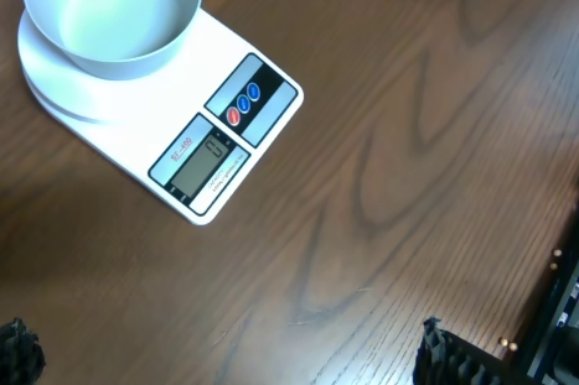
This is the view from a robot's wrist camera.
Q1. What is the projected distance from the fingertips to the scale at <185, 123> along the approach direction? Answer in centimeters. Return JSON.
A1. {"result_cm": 25.1}

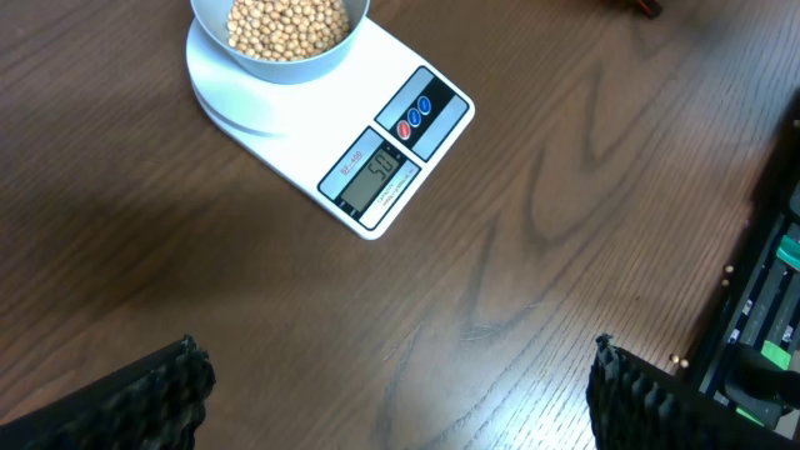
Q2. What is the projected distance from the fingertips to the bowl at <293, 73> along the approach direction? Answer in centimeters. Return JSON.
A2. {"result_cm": 22.9}

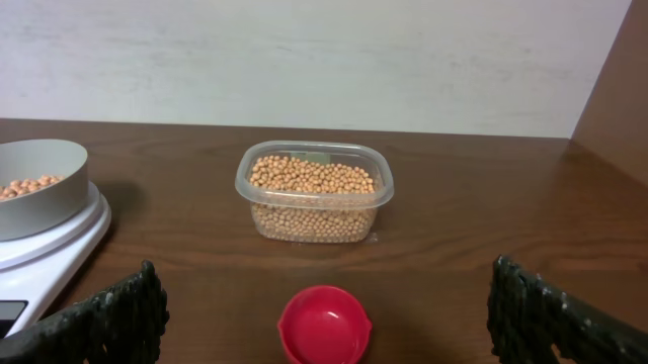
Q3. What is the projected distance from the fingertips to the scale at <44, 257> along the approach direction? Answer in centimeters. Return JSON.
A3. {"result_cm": 15.9}

